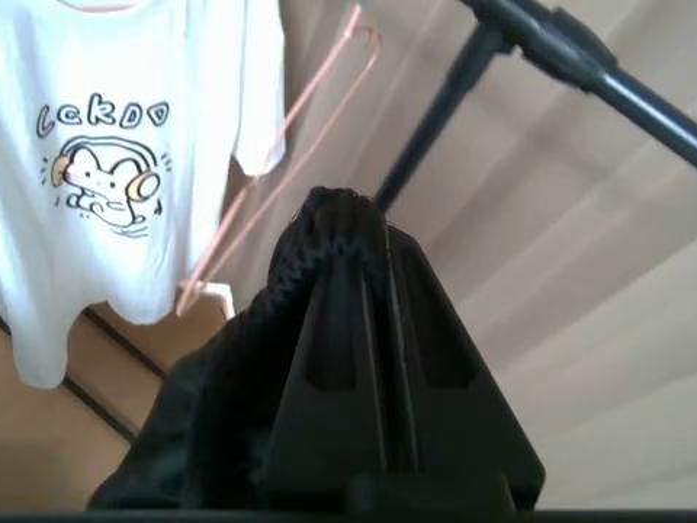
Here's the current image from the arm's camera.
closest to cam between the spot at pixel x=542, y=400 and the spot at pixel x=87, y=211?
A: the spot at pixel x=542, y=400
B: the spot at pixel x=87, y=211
B
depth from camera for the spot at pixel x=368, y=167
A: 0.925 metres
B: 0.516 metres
A
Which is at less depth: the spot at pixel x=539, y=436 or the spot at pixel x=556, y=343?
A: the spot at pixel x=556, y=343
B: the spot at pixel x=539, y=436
A
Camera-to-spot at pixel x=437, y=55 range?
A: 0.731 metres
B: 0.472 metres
A
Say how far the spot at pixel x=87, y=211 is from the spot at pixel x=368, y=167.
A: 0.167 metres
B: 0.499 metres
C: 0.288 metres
B
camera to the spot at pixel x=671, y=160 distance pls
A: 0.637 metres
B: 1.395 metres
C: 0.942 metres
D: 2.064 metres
A
